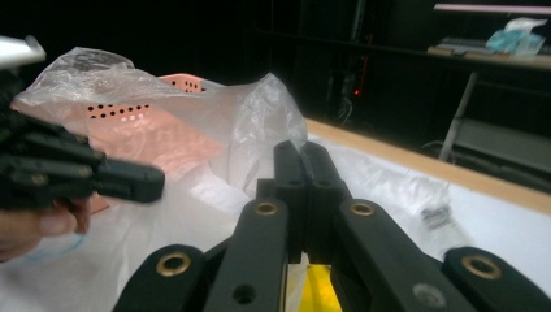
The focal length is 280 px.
Relative to the camera, the basket at (x=189, y=81) sits at a depth of 53.6 cm.
From the lens, the point at (x=146, y=43) is about 113.4 cm away.
Of the point at (x=430, y=128) and the point at (x=464, y=95), the shallower in depth is the point at (x=464, y=95).
Along the camera's viewing axis, the point at (x=494, y=139) is 136.3 cm out.
The point at (x=113, y=165) appears at a camera distance of 19.0 cm.
The estimated depth of the point at (x=384, y=177) from the camera is 38.2 cm.
The real-world distance between the point at (x=464, y=95) and the basket at (x=189, y=81) is approximately 137.1 cm.
